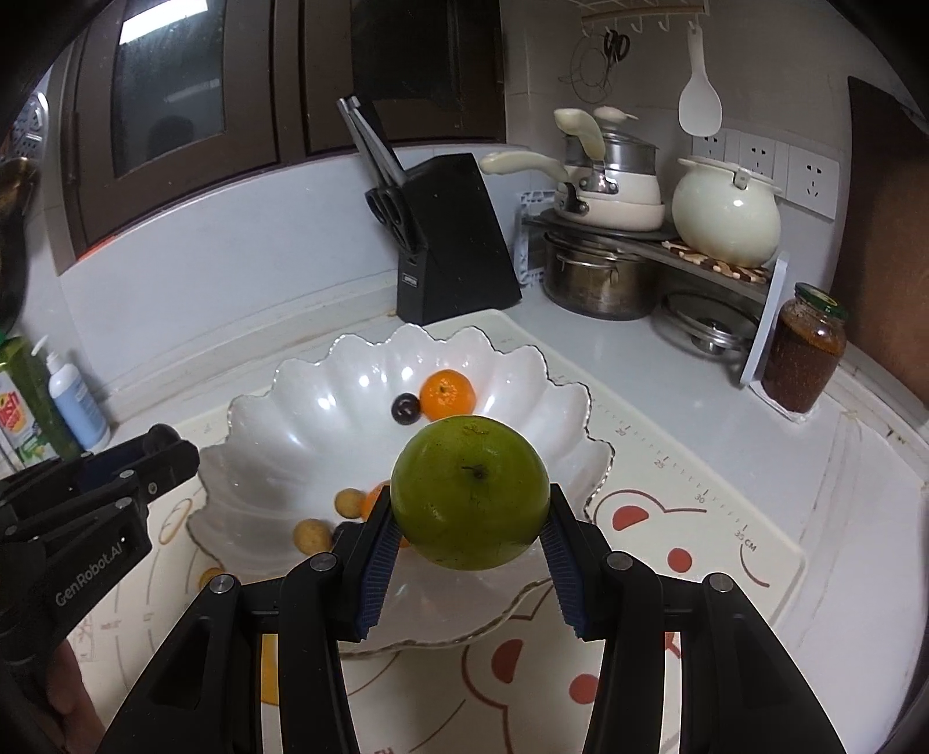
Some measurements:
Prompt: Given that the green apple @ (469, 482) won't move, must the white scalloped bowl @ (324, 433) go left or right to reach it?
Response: right

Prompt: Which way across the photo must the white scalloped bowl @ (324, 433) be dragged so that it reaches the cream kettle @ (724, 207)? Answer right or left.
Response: right

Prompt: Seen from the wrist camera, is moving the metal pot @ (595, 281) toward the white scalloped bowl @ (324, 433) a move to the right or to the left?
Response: left

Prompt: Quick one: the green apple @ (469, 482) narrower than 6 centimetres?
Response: yes

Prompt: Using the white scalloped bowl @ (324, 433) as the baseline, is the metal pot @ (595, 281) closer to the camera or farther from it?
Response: farther

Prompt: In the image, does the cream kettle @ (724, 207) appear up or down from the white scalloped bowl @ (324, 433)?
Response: up

